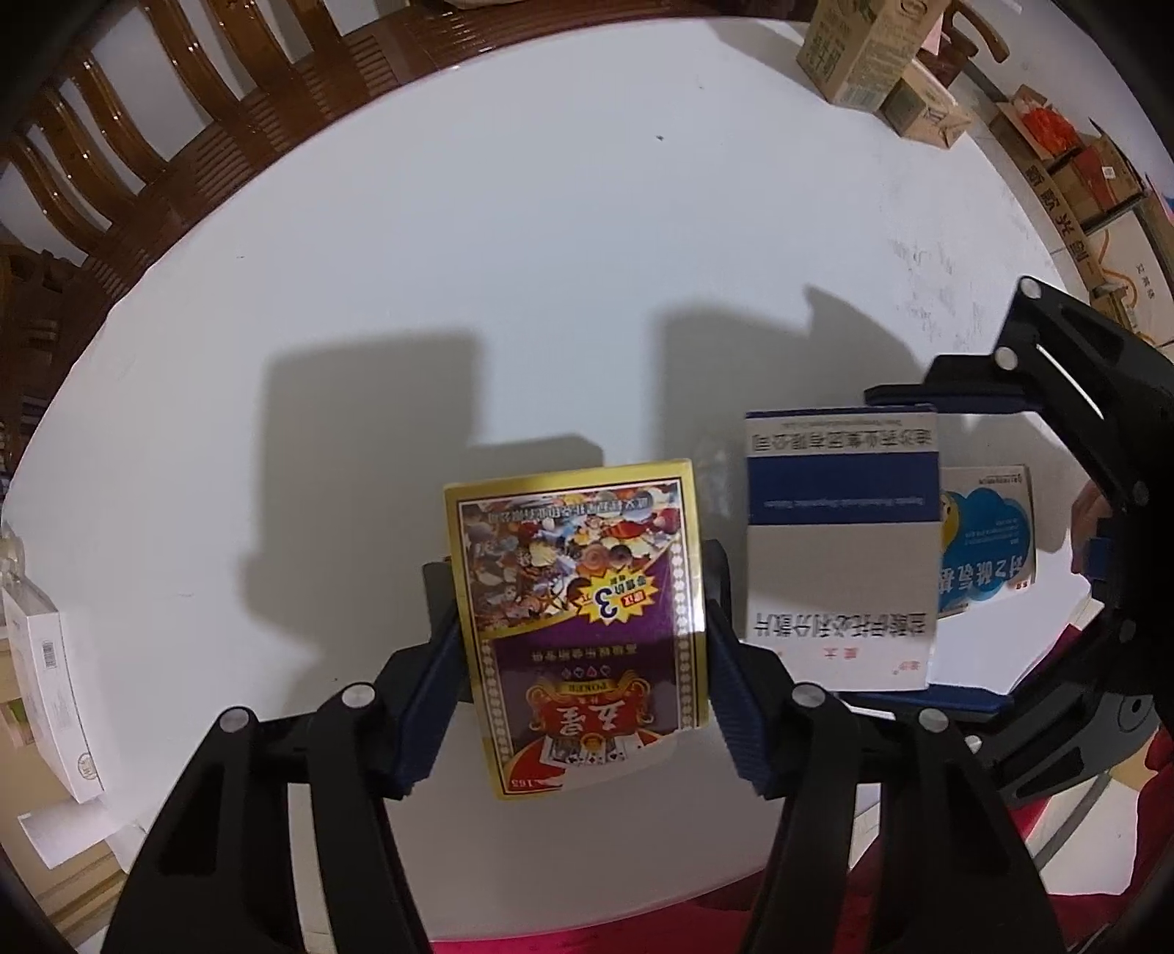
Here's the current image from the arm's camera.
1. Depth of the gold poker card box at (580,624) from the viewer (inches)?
3.8 in
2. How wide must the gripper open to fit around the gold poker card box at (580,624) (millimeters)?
55 mm
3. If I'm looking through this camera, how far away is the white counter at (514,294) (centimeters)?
16.2 cm
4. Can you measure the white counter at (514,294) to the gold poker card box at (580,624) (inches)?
5.0 in
